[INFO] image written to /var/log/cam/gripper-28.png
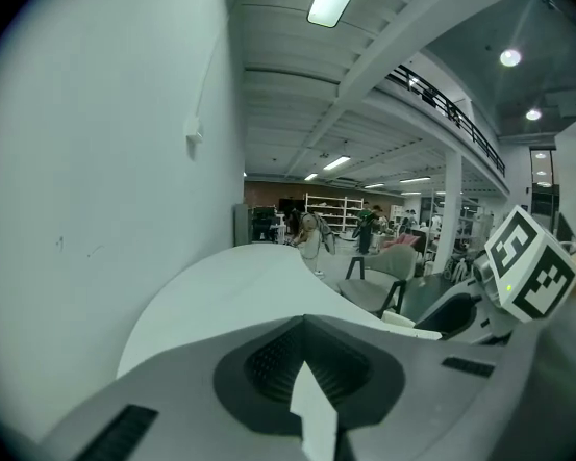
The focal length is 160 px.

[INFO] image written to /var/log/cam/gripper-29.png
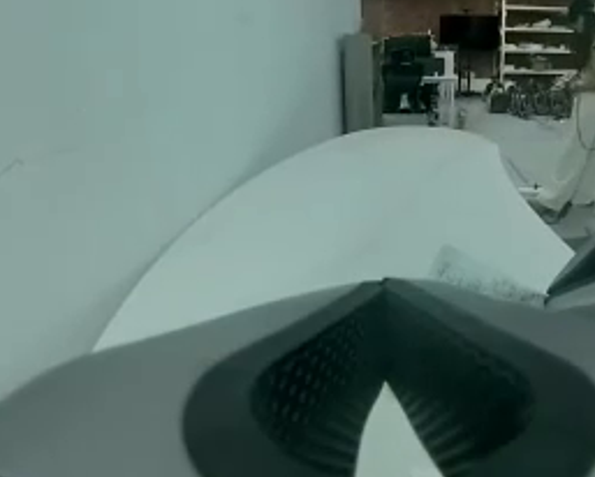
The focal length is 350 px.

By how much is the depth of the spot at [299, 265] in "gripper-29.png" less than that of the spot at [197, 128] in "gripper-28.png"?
0.08m
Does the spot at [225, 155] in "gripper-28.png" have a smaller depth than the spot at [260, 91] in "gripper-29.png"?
no
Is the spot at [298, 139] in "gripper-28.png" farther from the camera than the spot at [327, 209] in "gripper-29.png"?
yes
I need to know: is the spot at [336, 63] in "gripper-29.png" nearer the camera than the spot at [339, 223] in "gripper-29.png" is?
no
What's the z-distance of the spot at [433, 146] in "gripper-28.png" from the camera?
approximately 2.10m
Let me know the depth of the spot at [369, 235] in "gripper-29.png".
approximately 0.51m
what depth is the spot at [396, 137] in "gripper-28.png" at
approximately 2.62m
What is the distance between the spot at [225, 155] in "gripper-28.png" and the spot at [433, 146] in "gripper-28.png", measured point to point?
approximately 3.55m
